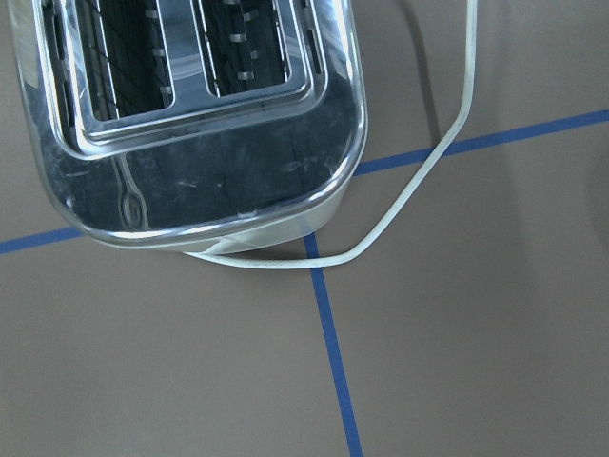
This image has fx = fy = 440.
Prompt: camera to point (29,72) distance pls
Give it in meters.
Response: 0.199 meters

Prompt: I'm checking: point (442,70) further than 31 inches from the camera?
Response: no

